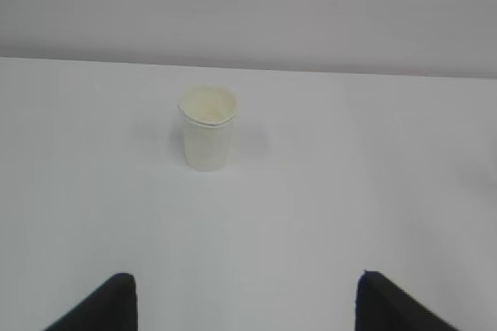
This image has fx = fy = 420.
The side-to-side move that centers the gripper on the cup is 4.4 cm to the left.
